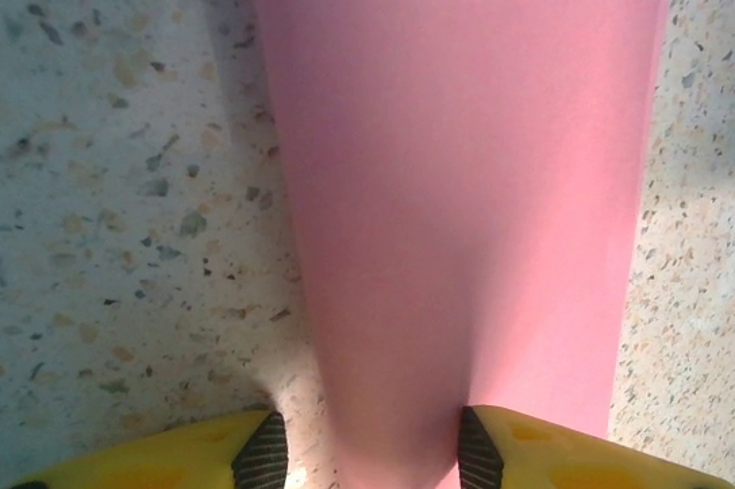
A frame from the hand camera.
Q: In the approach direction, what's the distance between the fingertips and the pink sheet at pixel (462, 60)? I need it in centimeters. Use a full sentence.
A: In the gripper's forward direction, the gap from the tips to the pink sheet measures 1.7 centimeters.
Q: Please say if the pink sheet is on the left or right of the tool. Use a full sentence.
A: Compared with the jaws, the pink sheet is off to the right.
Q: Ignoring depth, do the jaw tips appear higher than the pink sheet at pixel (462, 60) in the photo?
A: No.
